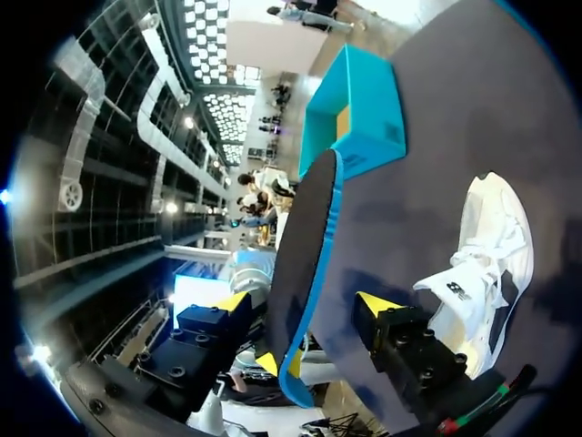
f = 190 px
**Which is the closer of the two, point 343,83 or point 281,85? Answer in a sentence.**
Point 343,83 and point 281,85 differ in depth, and the closer of them is point 343,83.

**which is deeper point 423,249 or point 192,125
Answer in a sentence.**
Between point 423,249 and point 192,125, the more distant from the lens is point 192,125.

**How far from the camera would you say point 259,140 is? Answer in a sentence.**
Point 259,140 sits 6.77 metres from the camera.

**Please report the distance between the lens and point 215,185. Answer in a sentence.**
Seen from the camera, point 215,185 lies at a depth of 7.33 metres.

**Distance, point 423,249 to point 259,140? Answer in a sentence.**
In the real scene, point 423,249 and point 259,140 are separated by 7.50 metres, point to point.

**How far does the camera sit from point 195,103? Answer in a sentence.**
The distance from the camera to point 195,103 comes out to 5.68 metres.

